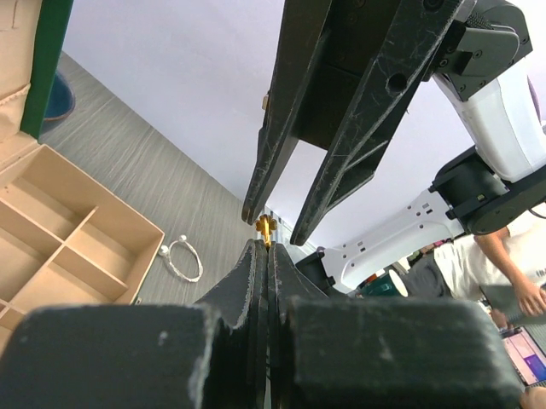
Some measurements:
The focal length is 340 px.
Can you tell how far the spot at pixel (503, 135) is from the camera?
Approximately 33.0 cm.

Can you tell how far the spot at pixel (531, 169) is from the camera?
Approximately 37.0 cm.

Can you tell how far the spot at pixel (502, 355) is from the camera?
Approximately 3.1 cm.

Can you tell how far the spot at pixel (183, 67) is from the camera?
Approximately 62.4 cm.

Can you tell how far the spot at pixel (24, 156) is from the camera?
Approximately 33.1 cm.

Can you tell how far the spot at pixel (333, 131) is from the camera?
Approximately 19.8 cm.

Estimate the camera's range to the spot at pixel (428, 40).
13.2 cm or so.

